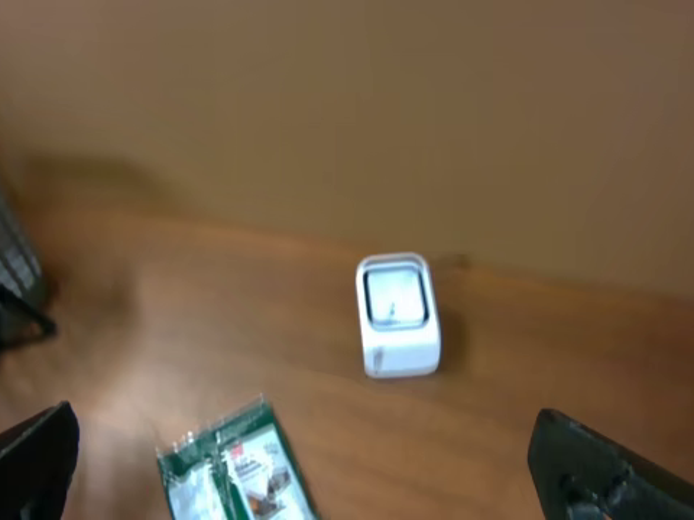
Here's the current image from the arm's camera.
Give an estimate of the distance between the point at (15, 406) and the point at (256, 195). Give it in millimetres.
approximately 444 mm
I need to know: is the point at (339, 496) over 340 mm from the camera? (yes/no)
yes
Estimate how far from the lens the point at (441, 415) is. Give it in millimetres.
approximately 542 mm
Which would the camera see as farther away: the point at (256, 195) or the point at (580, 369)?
the point at (256, 195)
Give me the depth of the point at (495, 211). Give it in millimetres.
approximately 632 mm
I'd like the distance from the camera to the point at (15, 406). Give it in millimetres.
approximately 567 mm
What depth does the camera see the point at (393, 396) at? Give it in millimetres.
approximately 561 mm
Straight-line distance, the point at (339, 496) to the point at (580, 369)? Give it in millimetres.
approximately 319 mm
